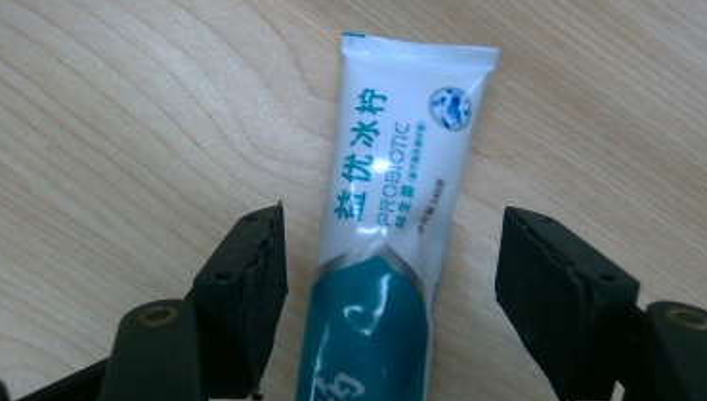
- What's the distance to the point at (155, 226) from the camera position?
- 0.125 m
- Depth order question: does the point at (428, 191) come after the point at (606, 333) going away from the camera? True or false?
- True
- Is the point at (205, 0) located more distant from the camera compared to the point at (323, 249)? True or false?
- True
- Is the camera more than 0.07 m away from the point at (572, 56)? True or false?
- True
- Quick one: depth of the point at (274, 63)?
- 0.132 m
